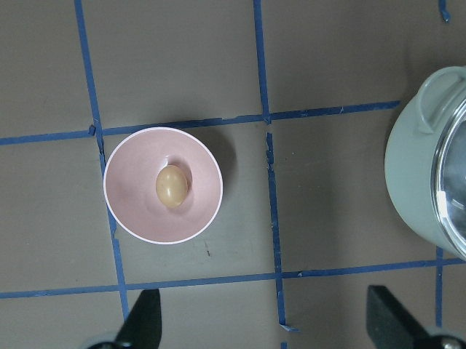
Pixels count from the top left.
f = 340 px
If you number the objects in this photo along a horizontal line so that the egg at pixel (172, 182) gets a smaller number than the lid, do you start counting from the left or right?
left

If you reflected this image in a mirror held along its side edge, would the reflection show the egg at pixel (172, 182) to the left or right of the lid?
right

